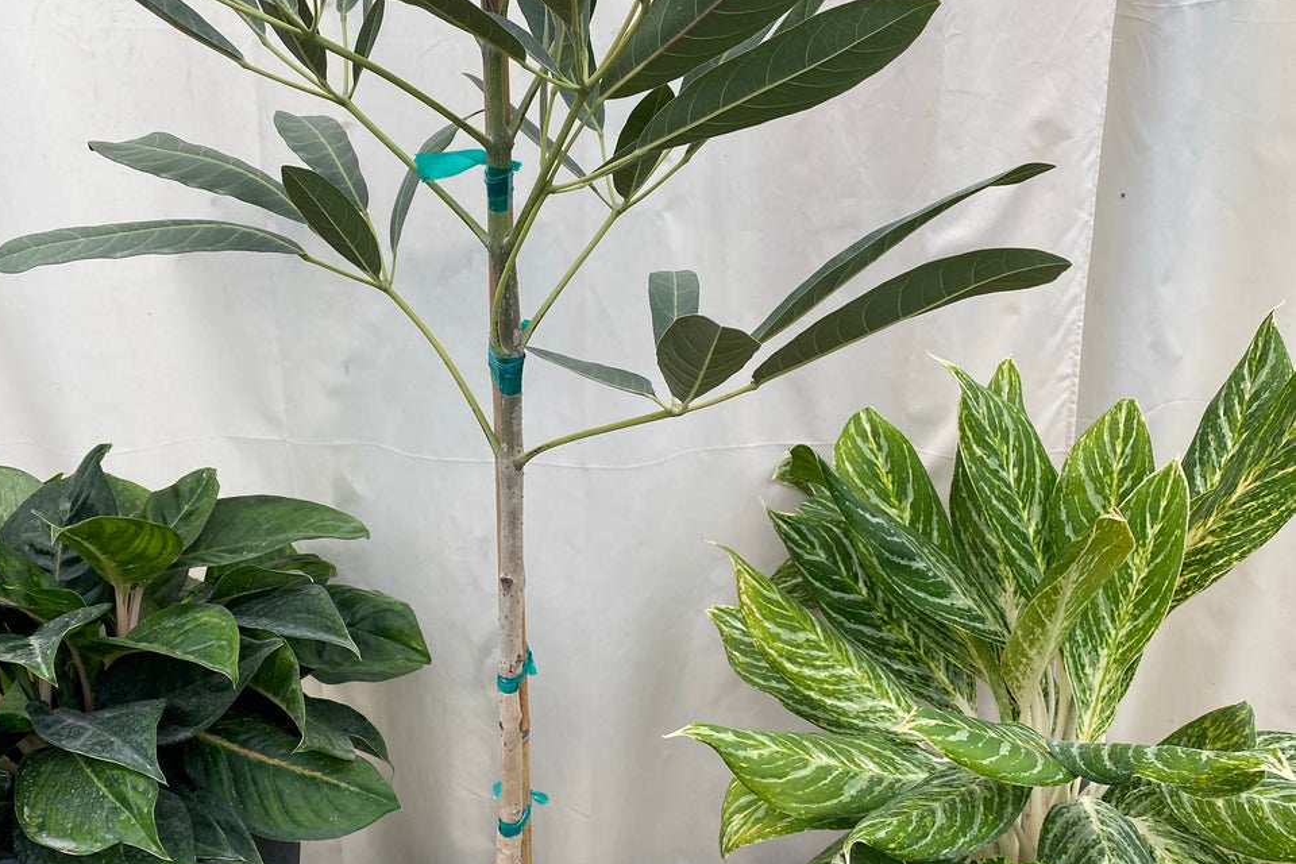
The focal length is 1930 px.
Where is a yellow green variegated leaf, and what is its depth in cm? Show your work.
Location: (1129, 604)
Edge pixels: (1079, 739), (1177, 467)
Size in the image = √((1177 - 1079)² + (739 - 467)²) = 289 px
Physical size ≈ 19.3 cm
Distance = focal length × physical size / size in the image = 1930 × 19.3 / 289 = 128.9 cm
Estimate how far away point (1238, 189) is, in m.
1.53
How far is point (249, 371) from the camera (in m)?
1.60
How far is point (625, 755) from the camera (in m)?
1.67
